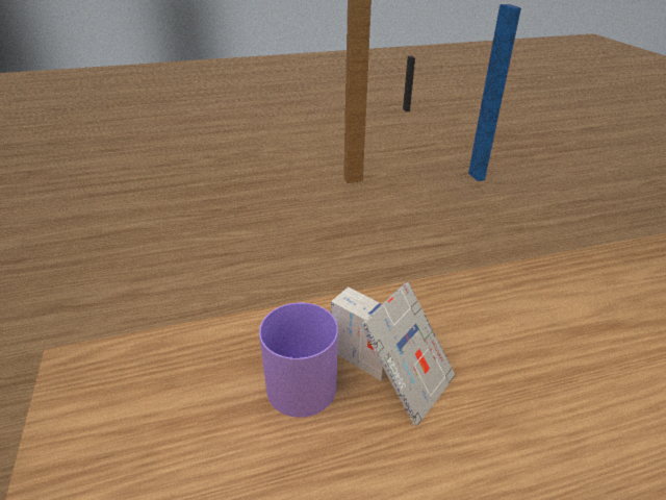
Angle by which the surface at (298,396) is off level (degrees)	89
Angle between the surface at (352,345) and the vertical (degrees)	0
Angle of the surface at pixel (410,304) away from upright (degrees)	36
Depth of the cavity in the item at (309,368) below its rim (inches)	4
